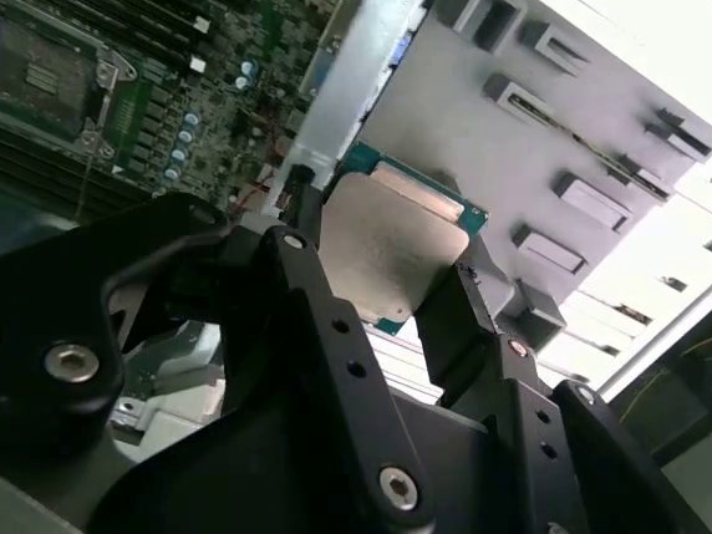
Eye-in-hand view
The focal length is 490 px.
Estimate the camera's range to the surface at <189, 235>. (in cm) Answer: 9.5 centimeters
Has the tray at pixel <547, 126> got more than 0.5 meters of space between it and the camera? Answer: Nope
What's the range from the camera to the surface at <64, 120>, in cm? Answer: 31.2 centimeters
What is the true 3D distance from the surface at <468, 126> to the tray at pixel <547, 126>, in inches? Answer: 2.1 inches
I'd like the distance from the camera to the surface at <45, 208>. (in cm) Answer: 34.5 centimeters
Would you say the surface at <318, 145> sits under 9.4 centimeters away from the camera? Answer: Nope
